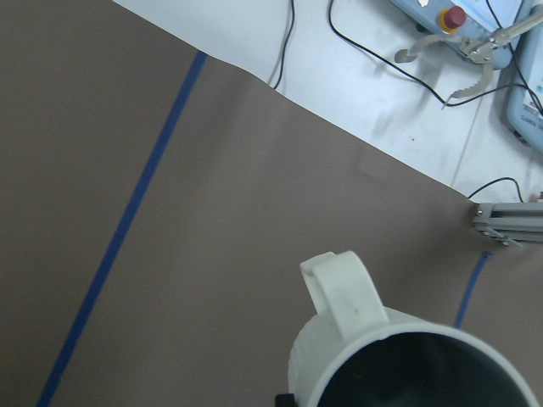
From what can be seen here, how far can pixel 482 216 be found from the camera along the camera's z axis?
488 millimetres

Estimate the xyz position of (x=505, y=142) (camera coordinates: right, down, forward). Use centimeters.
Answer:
(38.6, -10.4, 65.2)

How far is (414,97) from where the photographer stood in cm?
60.1

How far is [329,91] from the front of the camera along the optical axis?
0.554m

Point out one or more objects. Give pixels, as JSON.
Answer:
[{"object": "cup", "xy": [407, 364]}]

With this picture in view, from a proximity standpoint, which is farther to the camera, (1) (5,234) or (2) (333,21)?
(2) (333,21)

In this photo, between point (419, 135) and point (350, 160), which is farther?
point (419, 135)

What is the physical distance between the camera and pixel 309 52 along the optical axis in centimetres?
54.9

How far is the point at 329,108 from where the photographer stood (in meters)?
0.553

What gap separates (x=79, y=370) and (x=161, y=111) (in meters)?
0.253

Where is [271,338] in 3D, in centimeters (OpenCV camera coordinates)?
(-0.1, 14.1, 42.0)

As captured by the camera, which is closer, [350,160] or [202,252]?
[202,252]

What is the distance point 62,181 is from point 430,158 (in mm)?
504

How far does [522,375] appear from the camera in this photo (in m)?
0.534

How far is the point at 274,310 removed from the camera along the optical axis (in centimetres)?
42.1

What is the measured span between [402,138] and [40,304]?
0.507 meters

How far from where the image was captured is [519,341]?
0.536 m

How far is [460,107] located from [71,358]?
24.63 inches
